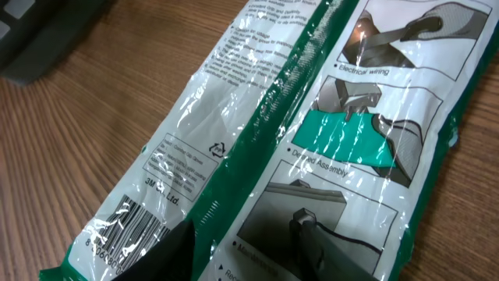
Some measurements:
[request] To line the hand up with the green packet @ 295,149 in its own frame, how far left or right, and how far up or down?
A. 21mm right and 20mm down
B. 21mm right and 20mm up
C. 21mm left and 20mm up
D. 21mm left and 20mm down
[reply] B. 21mm right and 20mm up
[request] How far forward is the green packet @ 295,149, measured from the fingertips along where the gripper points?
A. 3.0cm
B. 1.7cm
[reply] A. 3.0cm
